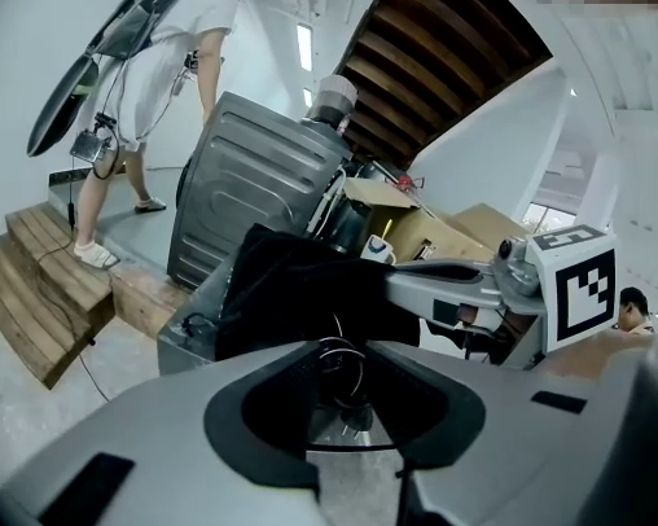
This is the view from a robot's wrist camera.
Q: The spot at <404, 148> from the spot at <473, 184>, distance? Give it in m.
A: 1.20 m
Q: Taking depth into account, what's the distance between the spot at <434, 136> and the spot at <188, 267>? Give it in m.
A: 2.38 m
Q: Depth to the spot at <473, 184>, please. Give it in m.
A: 1.19 m
